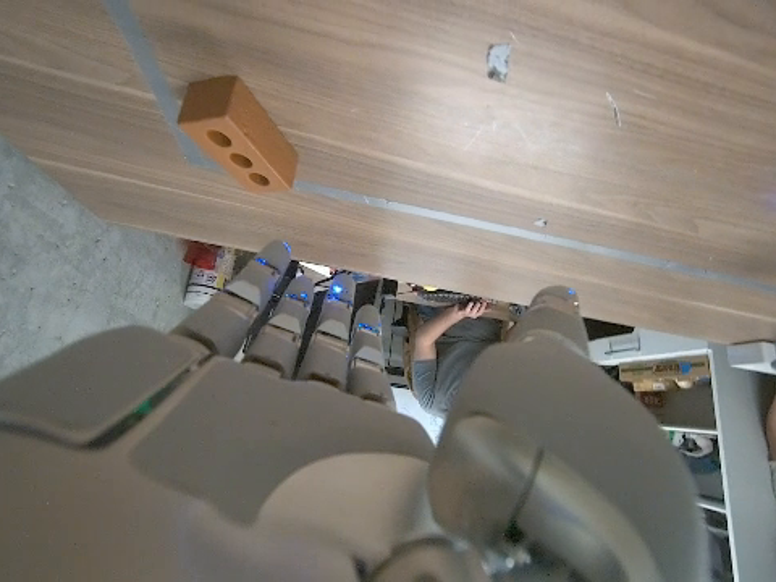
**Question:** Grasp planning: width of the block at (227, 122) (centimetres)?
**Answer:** 6.5 centimeters.

